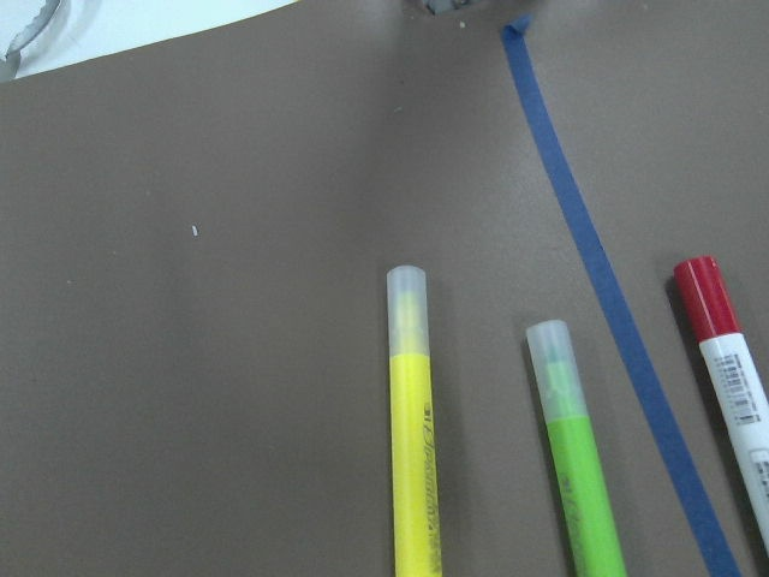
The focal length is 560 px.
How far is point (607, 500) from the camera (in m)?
0.19
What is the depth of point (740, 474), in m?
0.20
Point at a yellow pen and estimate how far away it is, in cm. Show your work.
Pixel: (415, 477)
Opposite edges: (392, 422), (433, 420)
Span in the image = √((433 - 392)² + (422 - 420)²) = 41 px
Physical span ≈ 1.5 cm
Distance from the camera = focal length · physical span / span in the image = 560 · 1.5 / 41 = 20.5 cm
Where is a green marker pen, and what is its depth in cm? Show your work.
Pixel: (596, 552)
Opposite edges: (553, 456), (595, 446)
Span in the image = √((595 - 553)² + (456 - 446)²) = 43 px
Physical span ≈ 1.5 cm
Distance from the camera = focal length · physical span / span in the image = 560 · 1.5 / 43 = 19.5 cm
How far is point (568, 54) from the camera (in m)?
0.26
